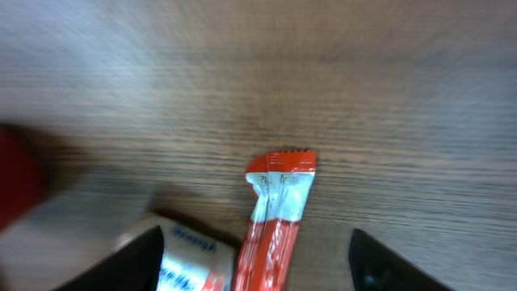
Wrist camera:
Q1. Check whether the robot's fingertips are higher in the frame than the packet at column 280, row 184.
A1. no

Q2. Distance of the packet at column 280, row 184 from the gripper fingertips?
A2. 3.0 cm

